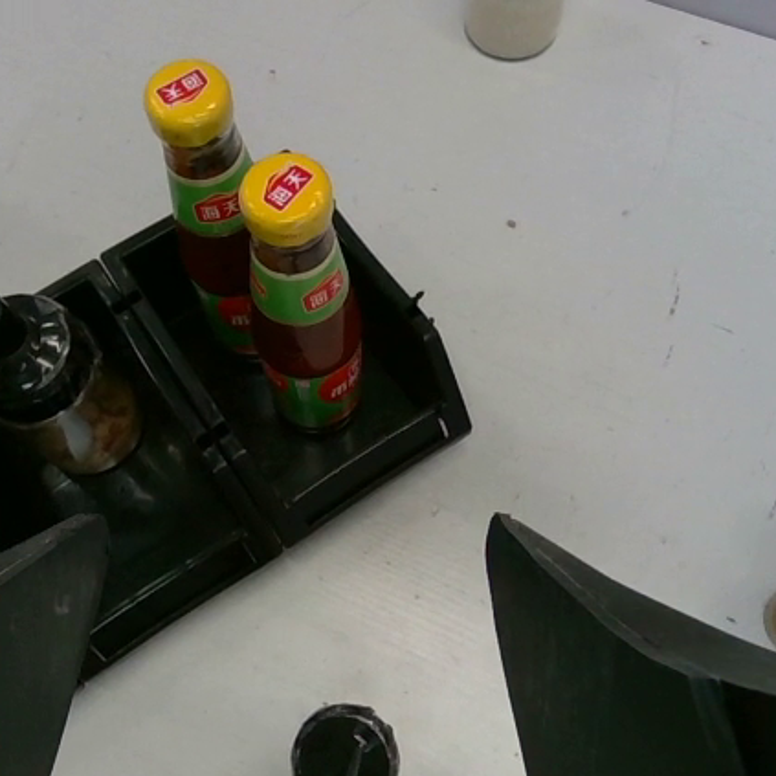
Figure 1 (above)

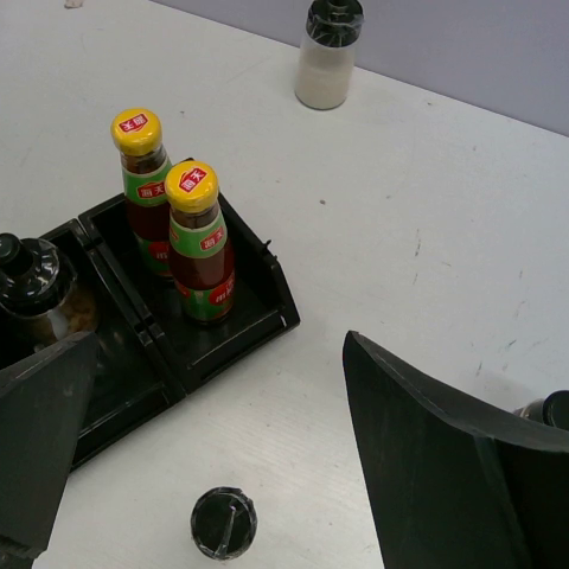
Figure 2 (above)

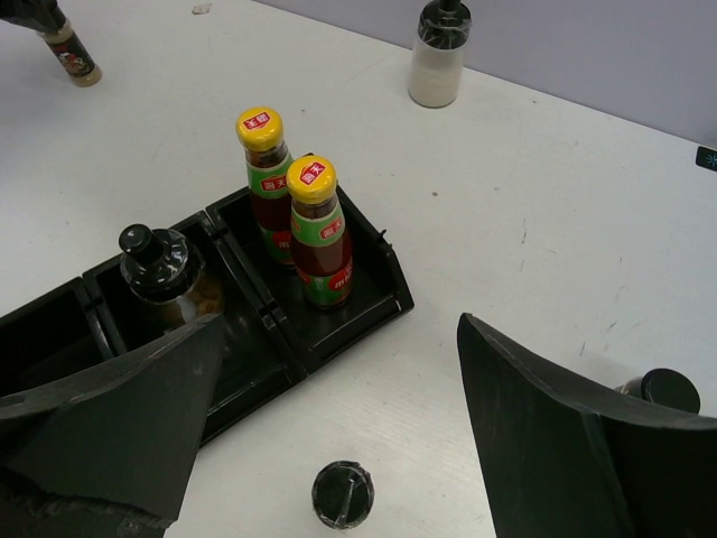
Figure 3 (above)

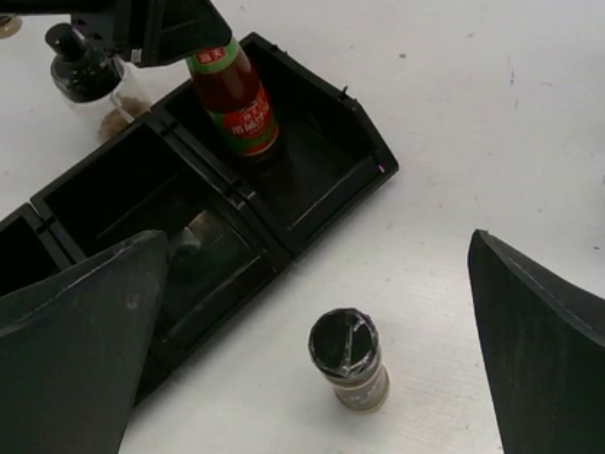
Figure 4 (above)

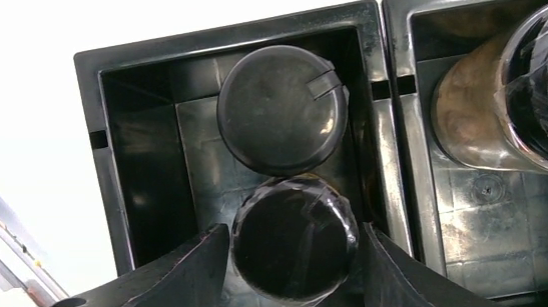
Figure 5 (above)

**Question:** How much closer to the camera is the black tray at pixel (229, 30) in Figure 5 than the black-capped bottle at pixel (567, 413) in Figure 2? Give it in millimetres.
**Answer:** 159 millimeters

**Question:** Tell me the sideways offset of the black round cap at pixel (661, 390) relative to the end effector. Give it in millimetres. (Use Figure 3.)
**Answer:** Right 225 millimeters

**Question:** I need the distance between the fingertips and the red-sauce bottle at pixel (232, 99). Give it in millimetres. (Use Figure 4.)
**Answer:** About 329 millimeters

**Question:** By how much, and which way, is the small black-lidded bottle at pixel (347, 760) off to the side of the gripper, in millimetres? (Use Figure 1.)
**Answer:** Right 15 millimeters

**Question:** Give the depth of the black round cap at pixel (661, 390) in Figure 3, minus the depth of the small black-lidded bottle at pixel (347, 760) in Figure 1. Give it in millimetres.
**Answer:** 45 millimeters

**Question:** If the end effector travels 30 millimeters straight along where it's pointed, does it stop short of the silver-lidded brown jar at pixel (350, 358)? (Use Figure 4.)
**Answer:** Yes

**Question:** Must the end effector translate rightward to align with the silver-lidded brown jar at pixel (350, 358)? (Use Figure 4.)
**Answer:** Yes

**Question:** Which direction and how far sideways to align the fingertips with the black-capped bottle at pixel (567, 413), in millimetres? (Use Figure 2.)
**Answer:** Right 229 millimeters

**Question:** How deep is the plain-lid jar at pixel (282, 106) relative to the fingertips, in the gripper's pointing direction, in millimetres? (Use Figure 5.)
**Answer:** About 15 millimeters

